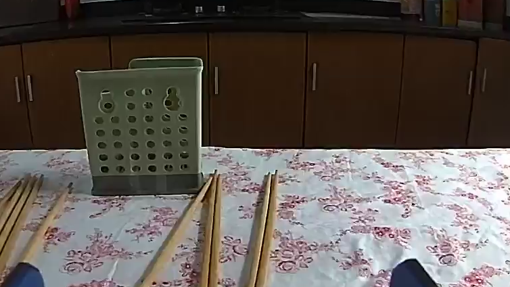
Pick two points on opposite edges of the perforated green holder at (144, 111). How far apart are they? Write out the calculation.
Real size ≈ 12.7 cm
Edge pixels: (83, 127), (200, 125)
Size in pixels = √((200 - 83)² + (127 - 125)²) = 117 px
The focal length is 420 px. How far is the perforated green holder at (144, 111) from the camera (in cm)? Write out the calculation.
Distance = focal length × real size / size in pixels = 420 × 12.7 / 117 = 45.6 cm
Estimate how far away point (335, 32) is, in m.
1.522
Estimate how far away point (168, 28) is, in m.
1.508
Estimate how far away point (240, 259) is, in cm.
34.6
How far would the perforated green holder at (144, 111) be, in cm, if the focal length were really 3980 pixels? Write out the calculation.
Distance = focal length × real size / size in pixels = 3980 × 12.7 / 117 = 432.0 cm
